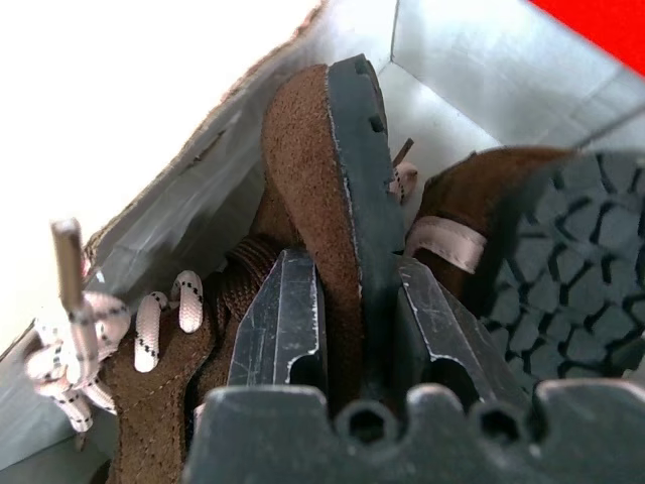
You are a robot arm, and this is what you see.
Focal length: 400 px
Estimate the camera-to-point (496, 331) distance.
Point (496, 331) sits about 4in away.
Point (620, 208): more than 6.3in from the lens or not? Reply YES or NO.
NO
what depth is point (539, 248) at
Close to 4in.
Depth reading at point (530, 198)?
Somewhere near 4in.
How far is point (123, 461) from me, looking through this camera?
4in from the camera.
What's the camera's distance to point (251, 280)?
Close to 4in.
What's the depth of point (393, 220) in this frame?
3in.
